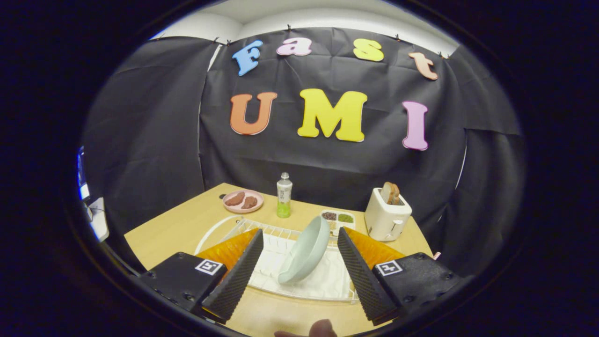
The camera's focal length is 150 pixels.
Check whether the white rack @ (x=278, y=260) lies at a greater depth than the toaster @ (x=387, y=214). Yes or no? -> no
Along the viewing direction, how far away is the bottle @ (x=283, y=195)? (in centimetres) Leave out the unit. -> 56
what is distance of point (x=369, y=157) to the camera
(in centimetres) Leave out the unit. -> 68
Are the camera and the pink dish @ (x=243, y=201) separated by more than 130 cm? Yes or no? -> no
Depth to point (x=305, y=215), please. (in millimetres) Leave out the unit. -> 626
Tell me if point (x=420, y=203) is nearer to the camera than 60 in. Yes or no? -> yes
